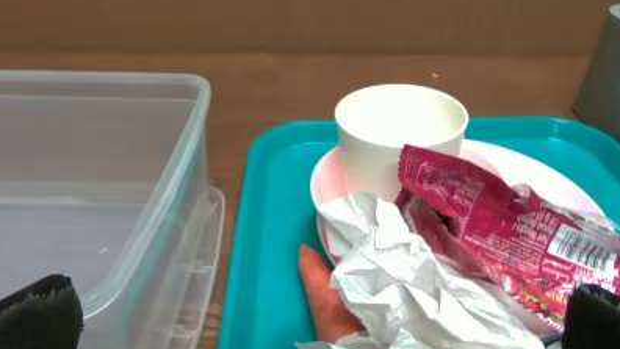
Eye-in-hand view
If the photo is rotated 180 degrees, on which side of the orange carrot located at (334, 320) does the red wrapper located at (515, 240) appear, left or right? -> left
Setting something down next to the red wrapper located at (515, 240) but not between the red wrapper located at (515, 240) and the orange carrot located at (334, 320), which side of the red wrapper located at (515, 240) should it go, left or right? -> right
Suppose the photo is turned upside down. Does the red wrapper located at (515, 240) end up nearer the top than the orange carrot located at (334, 320)? -> no
